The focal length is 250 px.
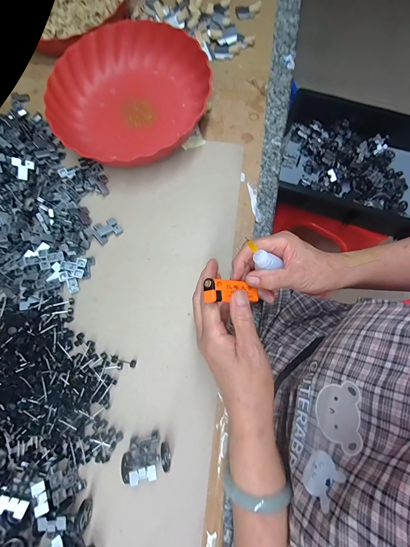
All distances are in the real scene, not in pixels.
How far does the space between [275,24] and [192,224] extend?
45.9 cm

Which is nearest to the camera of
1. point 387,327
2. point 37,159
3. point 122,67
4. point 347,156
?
point 387,327

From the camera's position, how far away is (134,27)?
1.283 ft

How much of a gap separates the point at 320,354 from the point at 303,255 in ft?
0.34

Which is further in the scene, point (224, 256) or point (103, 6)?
point (103, 6)

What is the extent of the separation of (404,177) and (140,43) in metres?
0.67

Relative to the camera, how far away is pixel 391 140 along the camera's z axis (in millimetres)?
668

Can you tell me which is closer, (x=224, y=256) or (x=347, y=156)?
(x=224, y=256)

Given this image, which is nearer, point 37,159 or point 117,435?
point 117,435

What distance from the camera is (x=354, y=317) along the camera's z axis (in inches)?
10.14

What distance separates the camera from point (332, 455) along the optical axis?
8.15 inches

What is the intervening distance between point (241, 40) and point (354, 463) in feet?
2.07

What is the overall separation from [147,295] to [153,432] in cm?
16.2

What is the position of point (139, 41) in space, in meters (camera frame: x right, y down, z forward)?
(-0.107, -0.376, 0.405)

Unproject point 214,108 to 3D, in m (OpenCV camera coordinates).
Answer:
(0.016, -0.275, 0.416)

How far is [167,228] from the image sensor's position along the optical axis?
1.198 ft

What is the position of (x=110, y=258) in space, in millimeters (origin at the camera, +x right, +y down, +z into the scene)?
(-135, -22, 355)

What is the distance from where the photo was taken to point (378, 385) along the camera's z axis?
0.20 meters

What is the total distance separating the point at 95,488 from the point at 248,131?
1.720ft

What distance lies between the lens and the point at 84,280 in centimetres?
34.3

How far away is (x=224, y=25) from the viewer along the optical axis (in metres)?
0.47

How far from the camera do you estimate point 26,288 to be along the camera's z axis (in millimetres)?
327

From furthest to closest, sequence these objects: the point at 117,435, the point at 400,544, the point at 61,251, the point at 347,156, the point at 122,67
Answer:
the point at 347,156 > the point at 122,67 > the point at 61,251 > the point at 117,435 > the point at 400,544
